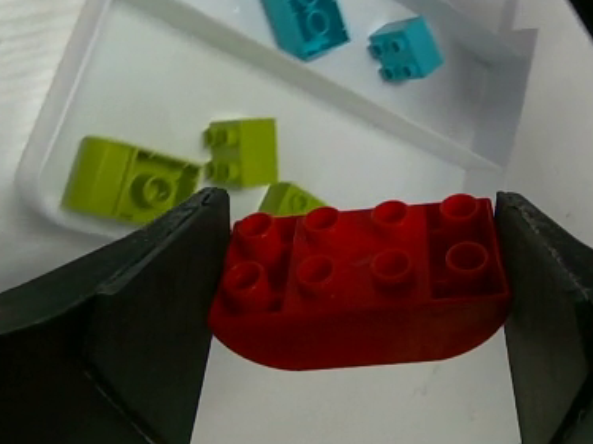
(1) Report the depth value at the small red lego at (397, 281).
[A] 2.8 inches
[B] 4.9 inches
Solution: [B]
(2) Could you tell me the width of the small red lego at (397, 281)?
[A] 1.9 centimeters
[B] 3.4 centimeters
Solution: [B]
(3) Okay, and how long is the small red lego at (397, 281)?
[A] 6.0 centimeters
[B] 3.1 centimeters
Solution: [A]
